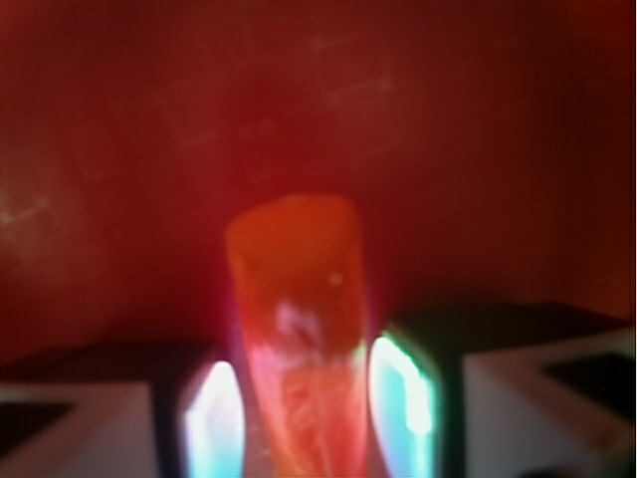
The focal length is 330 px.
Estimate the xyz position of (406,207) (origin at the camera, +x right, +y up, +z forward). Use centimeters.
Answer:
(2.1, 0.7, 6.5)

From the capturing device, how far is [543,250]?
7.0 centimetres

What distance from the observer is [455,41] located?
56 millimetres

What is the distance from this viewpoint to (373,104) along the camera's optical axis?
0.193 feet

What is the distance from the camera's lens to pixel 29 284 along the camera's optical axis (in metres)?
0.065

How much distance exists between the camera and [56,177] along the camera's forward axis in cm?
5.9

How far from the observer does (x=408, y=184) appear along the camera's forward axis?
0.064 metres

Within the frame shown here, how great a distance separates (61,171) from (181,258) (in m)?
0.028

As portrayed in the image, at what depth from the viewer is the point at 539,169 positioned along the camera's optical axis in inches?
2.54

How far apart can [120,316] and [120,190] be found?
0.027 metres

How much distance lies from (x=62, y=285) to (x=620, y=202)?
125 mm

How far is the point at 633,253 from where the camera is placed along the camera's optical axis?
0.237 ft

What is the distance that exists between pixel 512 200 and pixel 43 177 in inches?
3.67

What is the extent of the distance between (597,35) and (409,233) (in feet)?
0.183

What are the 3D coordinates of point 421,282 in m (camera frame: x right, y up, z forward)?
(0.026, -0.008, 0.070)

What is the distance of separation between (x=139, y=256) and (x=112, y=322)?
17mm

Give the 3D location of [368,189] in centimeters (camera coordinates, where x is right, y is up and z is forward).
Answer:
(1.3, 1.0, 6.4)

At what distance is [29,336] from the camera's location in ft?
0.227
